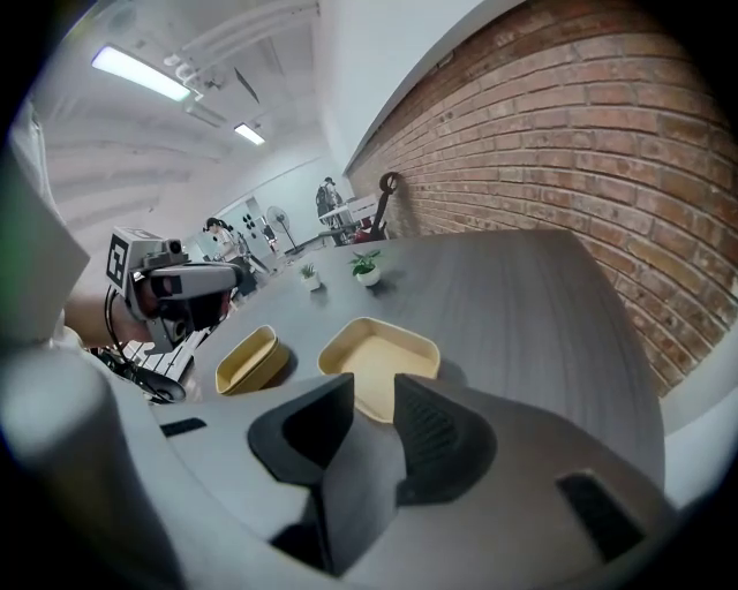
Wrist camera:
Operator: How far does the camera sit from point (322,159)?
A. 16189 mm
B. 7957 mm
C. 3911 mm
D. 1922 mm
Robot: C. 3911 mm
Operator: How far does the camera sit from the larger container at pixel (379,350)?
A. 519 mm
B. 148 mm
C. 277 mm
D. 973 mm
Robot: C. 277 mm
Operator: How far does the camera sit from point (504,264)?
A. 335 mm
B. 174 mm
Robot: A. 335 mm
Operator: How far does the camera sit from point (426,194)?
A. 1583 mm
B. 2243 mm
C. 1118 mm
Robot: C. 1118 mm
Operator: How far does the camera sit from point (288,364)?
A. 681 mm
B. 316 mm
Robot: B. 316 mm
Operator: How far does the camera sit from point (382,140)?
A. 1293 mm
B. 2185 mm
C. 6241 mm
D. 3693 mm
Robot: A. 1293 mm
